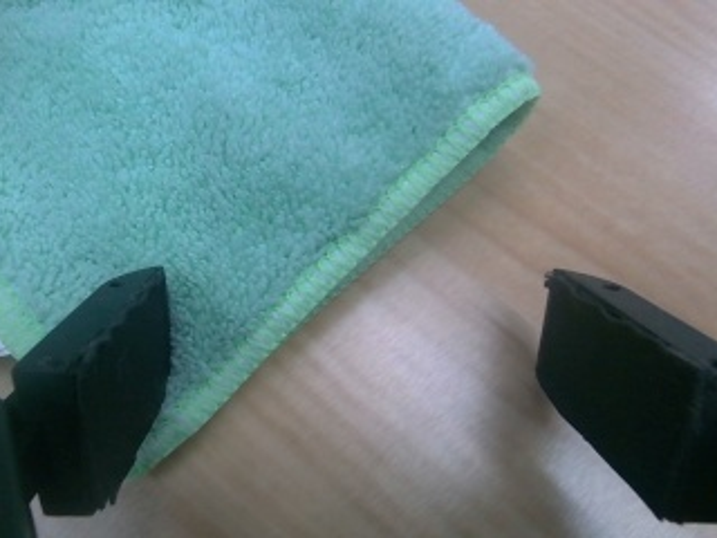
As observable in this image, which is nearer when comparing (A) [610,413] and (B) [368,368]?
(A) [610,413]

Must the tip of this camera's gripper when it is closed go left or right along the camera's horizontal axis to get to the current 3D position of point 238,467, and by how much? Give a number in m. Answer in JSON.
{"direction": "left", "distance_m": 0.022}

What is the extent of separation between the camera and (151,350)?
7.9 cm

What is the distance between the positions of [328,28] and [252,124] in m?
0.026

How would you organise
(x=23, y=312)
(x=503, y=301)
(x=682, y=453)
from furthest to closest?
(x=503, y=301) > (x=23, y=312) > (x=682, y=453)

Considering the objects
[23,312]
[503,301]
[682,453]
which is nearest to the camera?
[682,453]

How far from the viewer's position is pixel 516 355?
10.9 cm

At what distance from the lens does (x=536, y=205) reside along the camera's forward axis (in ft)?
0.408

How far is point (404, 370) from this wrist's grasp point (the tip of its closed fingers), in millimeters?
20

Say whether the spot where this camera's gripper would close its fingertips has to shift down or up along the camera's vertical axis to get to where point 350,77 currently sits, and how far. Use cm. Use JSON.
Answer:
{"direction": "up", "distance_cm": 4.5}

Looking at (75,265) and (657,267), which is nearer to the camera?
(75,265)

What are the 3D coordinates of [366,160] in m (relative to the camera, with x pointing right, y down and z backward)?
(0.001, -0.021, -0.095)

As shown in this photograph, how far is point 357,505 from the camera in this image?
9.6 centimetres

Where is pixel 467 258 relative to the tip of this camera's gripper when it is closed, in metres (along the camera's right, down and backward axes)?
(0.027, -0.009, -0.005)

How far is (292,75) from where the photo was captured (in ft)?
0.329

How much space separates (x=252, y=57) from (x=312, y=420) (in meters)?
0.078

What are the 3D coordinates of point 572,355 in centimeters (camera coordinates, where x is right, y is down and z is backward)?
(3.5, 1.4, -8.3)

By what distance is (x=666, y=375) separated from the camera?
2.61 inches

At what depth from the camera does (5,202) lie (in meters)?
0.094

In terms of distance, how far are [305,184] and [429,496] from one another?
2.58 inches

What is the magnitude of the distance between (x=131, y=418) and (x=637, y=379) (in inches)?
2.89

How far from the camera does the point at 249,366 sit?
90mm

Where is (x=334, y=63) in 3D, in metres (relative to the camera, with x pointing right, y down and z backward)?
(-0.005, -0.042, -0.100)

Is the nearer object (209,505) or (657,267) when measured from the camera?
(209,505)

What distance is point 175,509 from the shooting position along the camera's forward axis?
0.093 meters

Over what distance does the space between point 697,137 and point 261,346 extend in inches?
4.95
